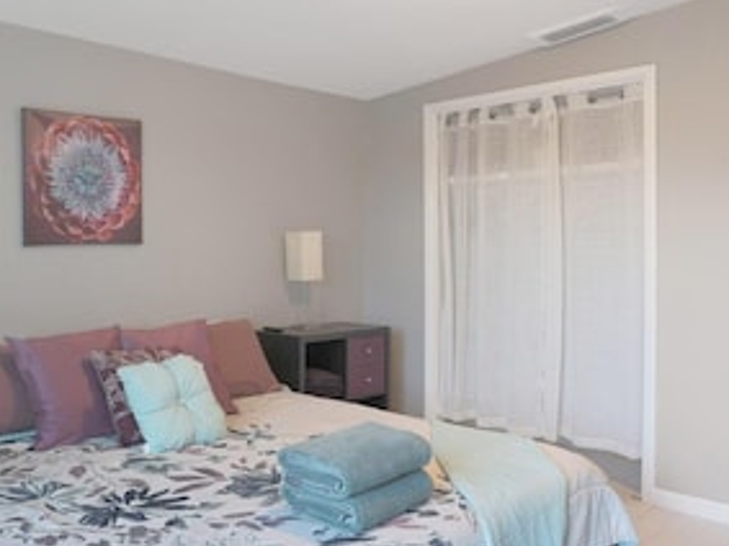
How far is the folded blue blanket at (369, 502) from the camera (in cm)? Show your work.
Edge pixels: (285, 500), (433, 491)
Actual size: about 38.9 cm
Apparent size = sqrt((433 - 285)^2 + (500 - 491)^2) = 148 px
Focal length: about 700 px
Distance from the camera = focal length * actual size / apparent size = 700 * 38.9 / 148 = 184.0 cm
